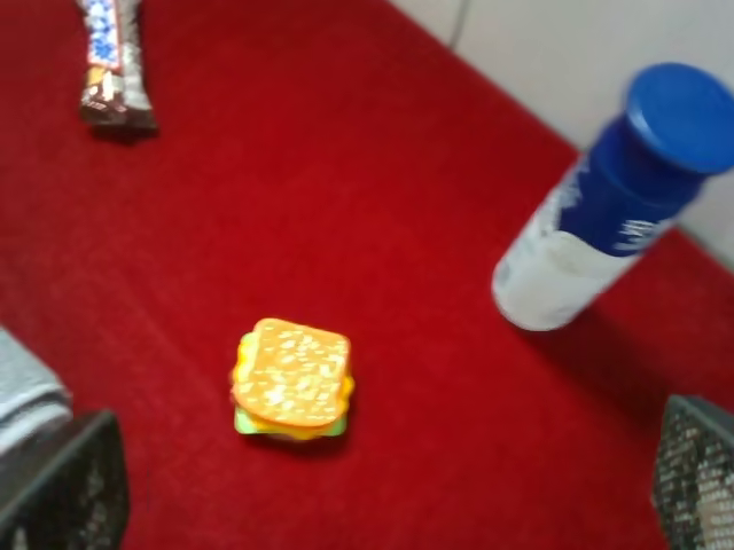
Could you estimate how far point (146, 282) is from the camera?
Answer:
376 mm
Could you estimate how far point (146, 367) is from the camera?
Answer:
357 mm
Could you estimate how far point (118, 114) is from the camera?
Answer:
400 mm
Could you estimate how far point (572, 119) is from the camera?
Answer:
456 mm
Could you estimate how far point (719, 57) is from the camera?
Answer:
370 mm
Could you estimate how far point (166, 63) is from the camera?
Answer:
438 mm
